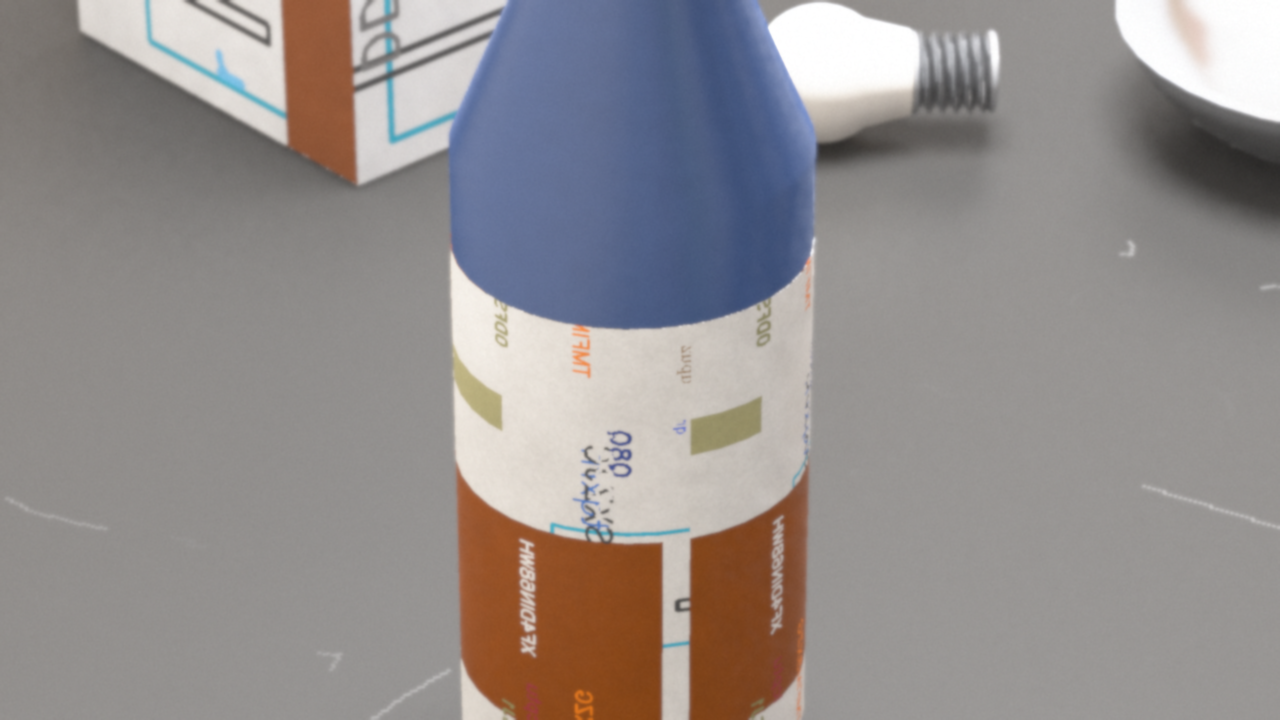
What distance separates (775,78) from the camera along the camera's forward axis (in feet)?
2.098

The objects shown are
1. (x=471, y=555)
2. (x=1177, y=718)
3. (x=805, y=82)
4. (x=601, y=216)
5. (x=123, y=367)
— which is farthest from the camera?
(x=805, y=82)

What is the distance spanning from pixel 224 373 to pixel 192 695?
10.1 centimetres

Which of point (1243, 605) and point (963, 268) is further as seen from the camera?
point (963, 268)

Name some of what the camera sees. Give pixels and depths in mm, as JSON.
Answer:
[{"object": "bulb", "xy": [880, 69], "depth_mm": 880}]

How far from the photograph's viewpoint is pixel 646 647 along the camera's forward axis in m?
0.665

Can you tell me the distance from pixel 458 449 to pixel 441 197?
208 millimetres

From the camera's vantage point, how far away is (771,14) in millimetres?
943

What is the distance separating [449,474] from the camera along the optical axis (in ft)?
2.588

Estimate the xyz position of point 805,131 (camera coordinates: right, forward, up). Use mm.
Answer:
(24, 646, 33)

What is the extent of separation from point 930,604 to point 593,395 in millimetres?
129

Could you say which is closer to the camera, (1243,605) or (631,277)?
(631,277)

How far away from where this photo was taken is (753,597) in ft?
2.195

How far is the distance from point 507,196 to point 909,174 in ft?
0.851

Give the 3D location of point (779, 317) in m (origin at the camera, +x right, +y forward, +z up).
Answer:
(0.020, 0.648, 0.006)

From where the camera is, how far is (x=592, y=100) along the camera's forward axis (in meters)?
0.626

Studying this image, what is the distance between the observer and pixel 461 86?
88.7 centimetres

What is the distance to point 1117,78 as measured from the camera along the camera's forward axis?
0.918m
